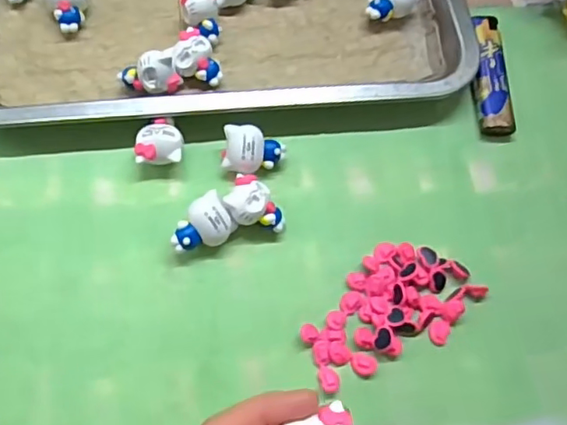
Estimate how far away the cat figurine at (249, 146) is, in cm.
31.0
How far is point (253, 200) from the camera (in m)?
0.286
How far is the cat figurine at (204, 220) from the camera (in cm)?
29.2
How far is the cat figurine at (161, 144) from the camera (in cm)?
31.1
